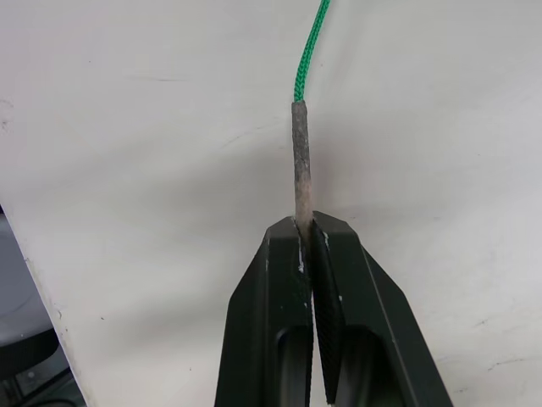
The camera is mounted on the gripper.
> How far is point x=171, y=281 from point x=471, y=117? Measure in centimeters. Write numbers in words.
Eleven centimetres.
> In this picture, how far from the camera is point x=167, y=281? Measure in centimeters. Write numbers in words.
Eleven centimetres.
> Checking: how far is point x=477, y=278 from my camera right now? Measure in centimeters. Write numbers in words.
Ten centimetres.
